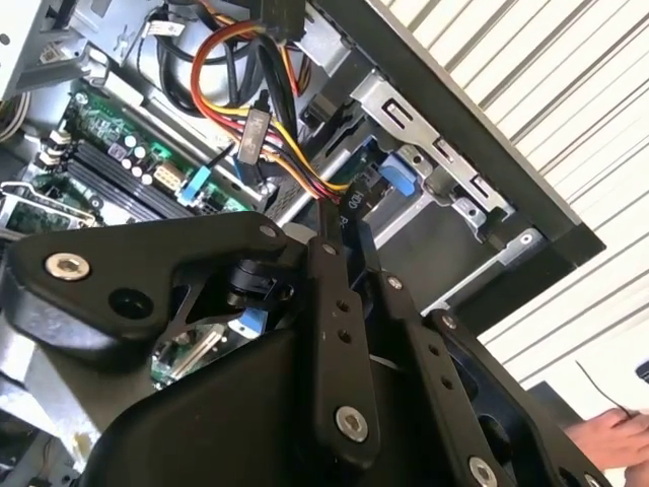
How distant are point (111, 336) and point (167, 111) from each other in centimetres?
28.5

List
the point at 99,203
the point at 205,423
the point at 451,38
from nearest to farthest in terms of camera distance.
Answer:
the point at 205,423 → the point at 451,38 → the point at 99,203

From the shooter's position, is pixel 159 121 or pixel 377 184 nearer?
pixel 377 184

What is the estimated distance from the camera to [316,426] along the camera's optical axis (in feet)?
0.198

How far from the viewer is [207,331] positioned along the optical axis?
0.400 metres

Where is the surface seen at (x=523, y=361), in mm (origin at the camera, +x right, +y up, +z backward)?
(222, -132, -442)

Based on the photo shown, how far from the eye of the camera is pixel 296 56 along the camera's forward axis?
278mm

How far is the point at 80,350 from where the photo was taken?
6.3 cm

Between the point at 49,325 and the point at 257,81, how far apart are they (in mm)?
231

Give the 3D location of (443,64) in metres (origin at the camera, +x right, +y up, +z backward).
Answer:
(0.087, 0.129, -0.289)

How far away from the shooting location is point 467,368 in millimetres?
103

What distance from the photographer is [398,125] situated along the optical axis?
0.146m

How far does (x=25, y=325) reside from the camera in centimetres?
6.2

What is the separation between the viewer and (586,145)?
0.315m

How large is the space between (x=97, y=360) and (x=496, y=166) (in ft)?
0.464

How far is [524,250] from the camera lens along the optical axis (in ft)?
0.569

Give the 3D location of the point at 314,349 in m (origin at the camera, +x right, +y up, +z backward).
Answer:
(-0.002, -0.020, -0.075)

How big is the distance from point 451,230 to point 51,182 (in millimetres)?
313

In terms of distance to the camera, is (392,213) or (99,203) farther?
(99,203)

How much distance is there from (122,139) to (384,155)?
230 mm

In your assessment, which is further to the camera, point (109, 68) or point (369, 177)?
point (109, 68)

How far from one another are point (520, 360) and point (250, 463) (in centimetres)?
45.6

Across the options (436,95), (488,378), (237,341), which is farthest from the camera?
(237,341)
